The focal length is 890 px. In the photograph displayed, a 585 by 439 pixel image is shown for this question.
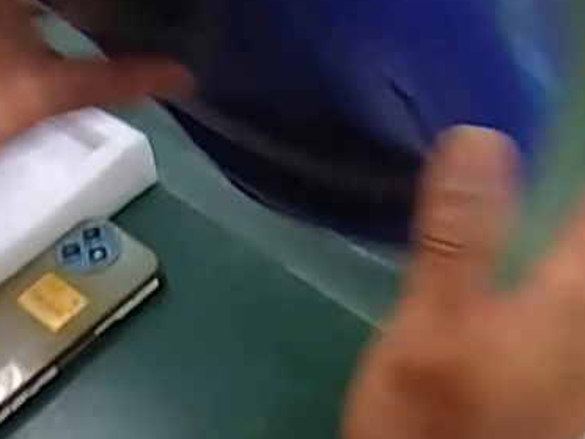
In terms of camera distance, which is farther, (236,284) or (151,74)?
(236,284)

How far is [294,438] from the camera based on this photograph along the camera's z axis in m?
0.542

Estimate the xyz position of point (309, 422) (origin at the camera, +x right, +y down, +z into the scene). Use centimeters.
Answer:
(1.0, 12.3, 54.7)

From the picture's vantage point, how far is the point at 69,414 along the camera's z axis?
554mm

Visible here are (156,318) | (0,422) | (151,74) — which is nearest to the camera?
(151,74)

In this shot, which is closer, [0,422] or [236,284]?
[0,422]

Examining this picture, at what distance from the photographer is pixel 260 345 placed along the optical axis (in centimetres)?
58.5

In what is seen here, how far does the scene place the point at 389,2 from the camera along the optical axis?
11.49 inches

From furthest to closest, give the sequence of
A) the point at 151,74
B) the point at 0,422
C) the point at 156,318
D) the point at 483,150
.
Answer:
the point at 156,318, the point at 0,422, the point at 151,74, the point at 483,150

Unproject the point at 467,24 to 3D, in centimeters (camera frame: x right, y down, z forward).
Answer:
(6.4, -7.1, 32.8)

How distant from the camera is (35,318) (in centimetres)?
58.4

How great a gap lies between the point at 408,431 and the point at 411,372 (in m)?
0.016

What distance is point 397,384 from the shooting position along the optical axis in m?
0.241

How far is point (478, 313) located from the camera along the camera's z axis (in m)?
0.233

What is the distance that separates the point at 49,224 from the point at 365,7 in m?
0.392

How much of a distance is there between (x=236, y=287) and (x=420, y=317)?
39.4cm

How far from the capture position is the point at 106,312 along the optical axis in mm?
597

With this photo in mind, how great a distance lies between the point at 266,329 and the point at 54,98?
0.306 metres

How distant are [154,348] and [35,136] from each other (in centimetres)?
19.1

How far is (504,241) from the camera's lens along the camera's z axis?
0.230 metres

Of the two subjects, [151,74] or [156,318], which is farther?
[156,318]

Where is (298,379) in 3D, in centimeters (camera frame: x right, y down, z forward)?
(0.3, 10.1, 56.6)
